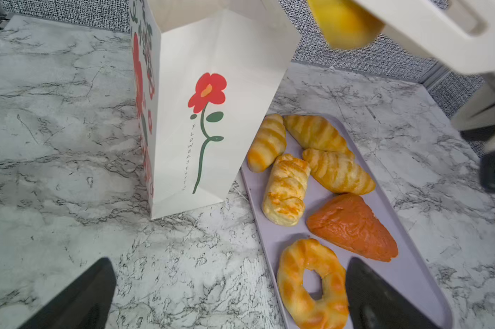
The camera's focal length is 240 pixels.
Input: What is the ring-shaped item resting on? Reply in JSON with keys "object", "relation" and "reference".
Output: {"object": "ring-shaped bread", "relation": "on", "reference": "pale purple tray"}
Input: How far does the arm still need to advance before the fingertips are even with the point seen at (285, 191)?
Output: 22.1 cm.
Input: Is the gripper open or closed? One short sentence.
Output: The gripper is open.
Input: State the lateral offset of the point seen at (285, 191) with respect to the gripper tips.
Output: Just about 9.1 cm to the right.
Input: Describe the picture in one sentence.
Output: A white paper bag with a red flower design stands on a marbled surface beside a pale purple tray of assorted breads and pastries, with parts of a gripper at the edges of the view.
